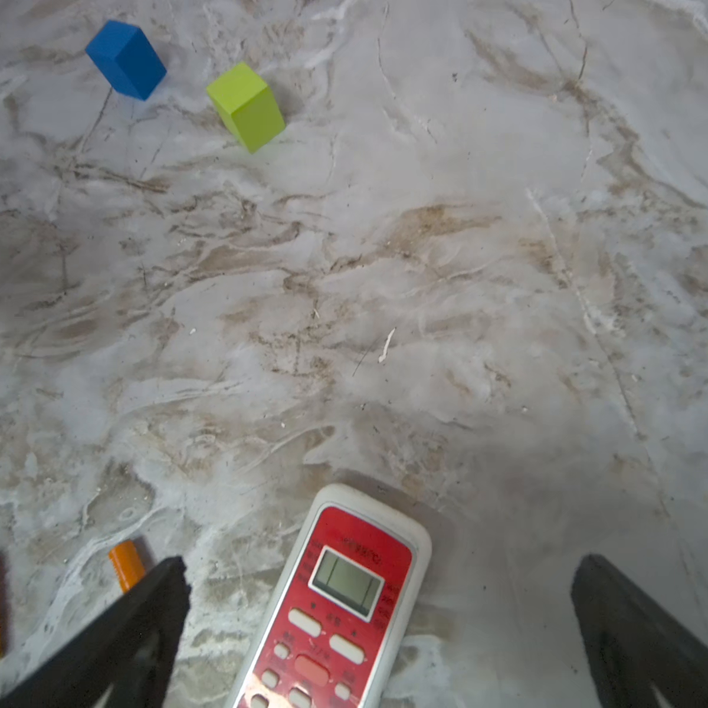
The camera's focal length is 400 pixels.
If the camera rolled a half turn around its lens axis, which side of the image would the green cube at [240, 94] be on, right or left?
right
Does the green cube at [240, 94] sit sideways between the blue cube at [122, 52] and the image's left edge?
no
